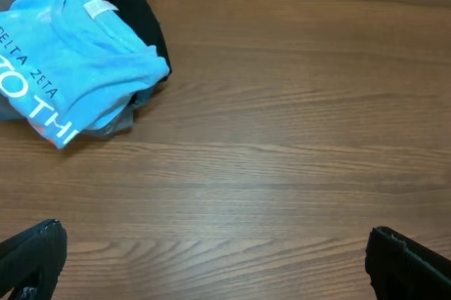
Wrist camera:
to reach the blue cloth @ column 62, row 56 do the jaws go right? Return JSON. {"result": false}
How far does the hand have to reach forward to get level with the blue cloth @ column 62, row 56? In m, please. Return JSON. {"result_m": 0.368}
